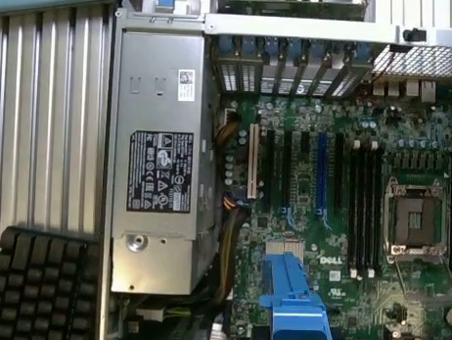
the circuit board at (366,187) camera range: 46.1 cm
the processor socket depth: 46.3 cm
the processor socket measured width: 7.6 cm
